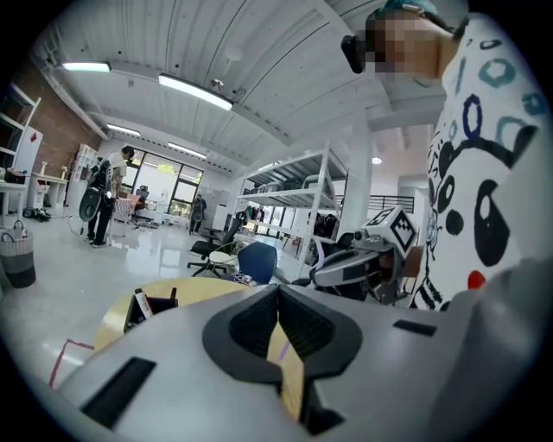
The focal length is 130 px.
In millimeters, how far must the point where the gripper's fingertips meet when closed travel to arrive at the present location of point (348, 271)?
110

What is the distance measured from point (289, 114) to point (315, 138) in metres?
0.643

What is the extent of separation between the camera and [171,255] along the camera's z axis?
214.6cm

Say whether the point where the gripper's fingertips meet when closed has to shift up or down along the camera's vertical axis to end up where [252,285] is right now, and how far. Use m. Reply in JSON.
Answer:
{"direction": "down", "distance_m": 0.537}

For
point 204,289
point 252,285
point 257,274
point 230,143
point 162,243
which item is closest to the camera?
point 204,289

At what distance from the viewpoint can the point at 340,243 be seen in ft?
3.938

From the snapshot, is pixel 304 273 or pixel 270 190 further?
pixel 270 190

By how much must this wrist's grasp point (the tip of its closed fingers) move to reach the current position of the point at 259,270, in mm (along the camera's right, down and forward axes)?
(-176, 452, 1160)

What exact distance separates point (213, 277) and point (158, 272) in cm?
85.8

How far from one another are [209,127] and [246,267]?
335.6 cm

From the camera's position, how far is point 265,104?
5.870 ft

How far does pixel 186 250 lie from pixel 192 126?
3.124 metres

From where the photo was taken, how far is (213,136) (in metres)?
3.021

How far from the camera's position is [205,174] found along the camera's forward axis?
4.784m

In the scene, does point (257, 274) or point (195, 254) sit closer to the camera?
point (257, 274)

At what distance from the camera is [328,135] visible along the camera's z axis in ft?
6.161

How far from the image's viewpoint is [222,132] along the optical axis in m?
2.785

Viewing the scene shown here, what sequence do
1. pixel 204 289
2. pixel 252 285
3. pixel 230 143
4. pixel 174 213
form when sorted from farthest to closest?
pixel 174 213 → pixel 230 143 → pixel 252 285 → pixel 204 289

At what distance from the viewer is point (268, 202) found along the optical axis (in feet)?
8.248

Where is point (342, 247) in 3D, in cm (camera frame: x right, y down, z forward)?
(65.4, 26.2, 119.4)

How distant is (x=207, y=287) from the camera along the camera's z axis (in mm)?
471

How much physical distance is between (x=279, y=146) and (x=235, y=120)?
115.8 centimetres

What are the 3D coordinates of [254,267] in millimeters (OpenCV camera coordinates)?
(-226, 482, 1302)

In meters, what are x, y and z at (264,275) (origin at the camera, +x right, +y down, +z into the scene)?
(-0.112, 0.544, 1.229)

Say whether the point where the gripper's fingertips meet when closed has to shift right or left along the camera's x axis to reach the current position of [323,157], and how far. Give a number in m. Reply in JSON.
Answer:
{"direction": "right", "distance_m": 0.466}

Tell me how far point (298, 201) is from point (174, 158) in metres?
5.303

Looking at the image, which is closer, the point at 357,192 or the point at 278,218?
the point at 357,192
